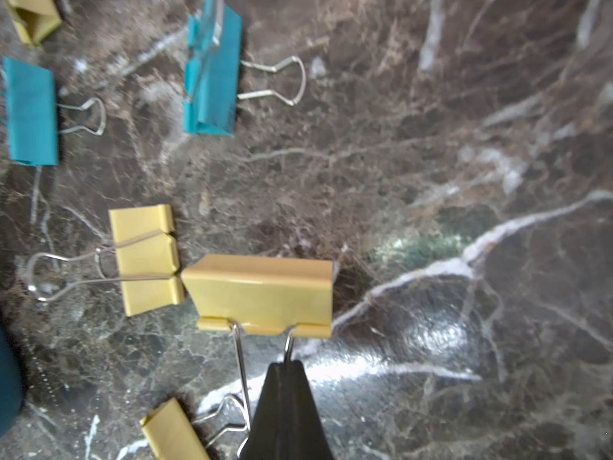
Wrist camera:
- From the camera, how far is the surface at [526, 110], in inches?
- 4.5 in
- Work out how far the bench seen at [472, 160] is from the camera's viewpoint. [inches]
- 4.6 in
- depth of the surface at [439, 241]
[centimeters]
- 12.1 cm
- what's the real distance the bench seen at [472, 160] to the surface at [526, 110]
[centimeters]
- 2.5 cm
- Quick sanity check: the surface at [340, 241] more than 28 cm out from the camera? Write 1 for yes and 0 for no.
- 0
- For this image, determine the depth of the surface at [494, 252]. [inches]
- 4.7 in
